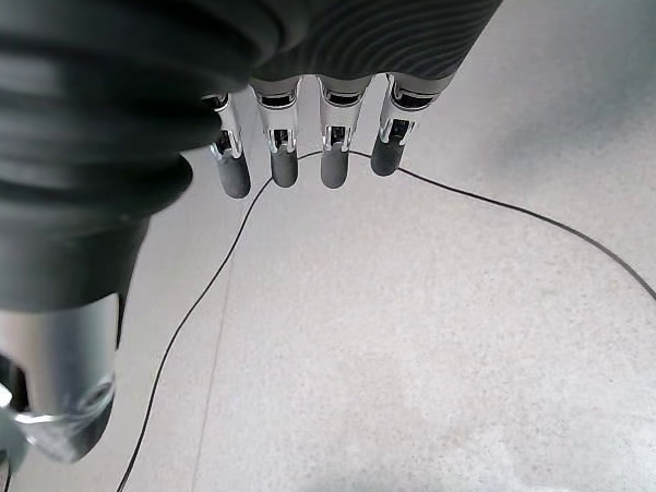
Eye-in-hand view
[INFO] the point at (504, 489) distance from lens: 33.8 centimeters
[INFO] farther of the point at (325, 411) and the point at (86, 290): The point at (325, 411)
[INFO] the point at (407, 76) observed depth: 10.2 centimeters
[INFO] which nearer the point at (320, 405) or the point at (331, 70): The point at (331, 70)
